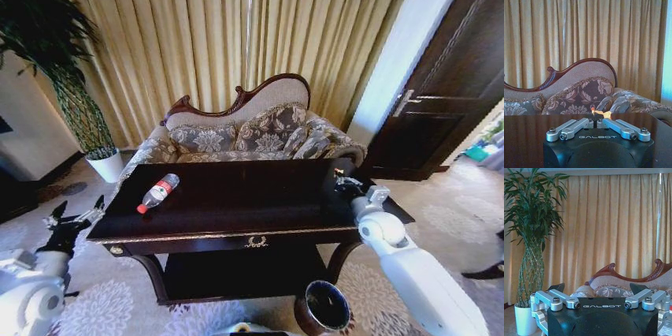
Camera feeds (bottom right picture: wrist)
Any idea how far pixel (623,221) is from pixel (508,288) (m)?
My estimate is 2.33 metres.
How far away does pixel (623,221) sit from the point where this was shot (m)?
Maybe 2.25 metres.
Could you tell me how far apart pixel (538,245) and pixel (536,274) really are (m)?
They're about 0.37 metres apart.
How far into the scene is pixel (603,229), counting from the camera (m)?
I'd say 2.30 metres.
